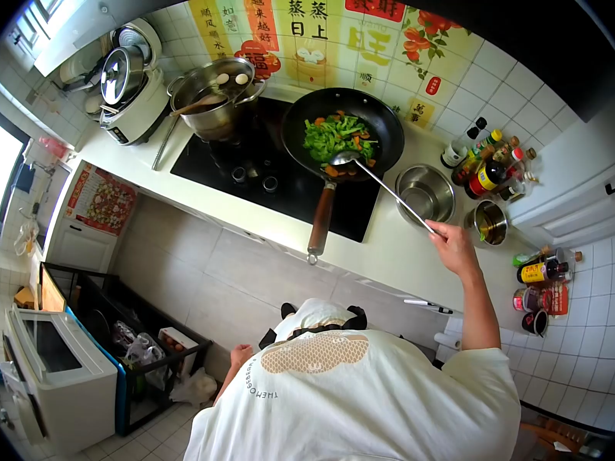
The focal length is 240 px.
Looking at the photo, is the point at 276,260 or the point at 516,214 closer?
the point at 516,214

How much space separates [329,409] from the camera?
0.193 meters

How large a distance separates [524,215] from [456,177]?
0.286 m

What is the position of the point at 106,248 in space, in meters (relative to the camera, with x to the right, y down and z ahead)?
(-1.498, 0.116, 1.284)

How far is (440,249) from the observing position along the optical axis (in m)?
0.365

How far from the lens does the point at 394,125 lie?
580mm

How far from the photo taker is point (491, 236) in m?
0.626

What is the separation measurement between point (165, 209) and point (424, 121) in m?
1.619

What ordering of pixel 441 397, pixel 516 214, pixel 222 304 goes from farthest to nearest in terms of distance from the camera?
1. pixel 222 304
2. pixel 516 214
3. pixel 441 397

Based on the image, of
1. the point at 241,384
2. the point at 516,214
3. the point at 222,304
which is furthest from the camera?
the point at 222,304

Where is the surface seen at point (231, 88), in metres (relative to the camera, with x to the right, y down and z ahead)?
(-0.261, -0.488, 0.674)

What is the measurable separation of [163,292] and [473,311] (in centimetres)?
168.5

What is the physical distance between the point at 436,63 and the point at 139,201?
193.5cm

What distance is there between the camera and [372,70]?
1.858 ft

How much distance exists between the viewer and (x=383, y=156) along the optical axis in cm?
63.0

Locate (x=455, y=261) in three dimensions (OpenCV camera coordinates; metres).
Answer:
(0.245, 0.049, 0.335)

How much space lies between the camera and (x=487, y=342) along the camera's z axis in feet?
0.963

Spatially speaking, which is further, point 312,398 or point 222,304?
point 222,304

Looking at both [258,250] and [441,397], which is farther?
[258,250]

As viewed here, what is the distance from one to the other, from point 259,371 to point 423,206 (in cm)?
63.3

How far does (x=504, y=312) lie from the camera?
0.581 metres

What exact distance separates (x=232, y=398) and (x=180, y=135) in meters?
0.896

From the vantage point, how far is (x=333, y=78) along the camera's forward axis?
65.3 cm
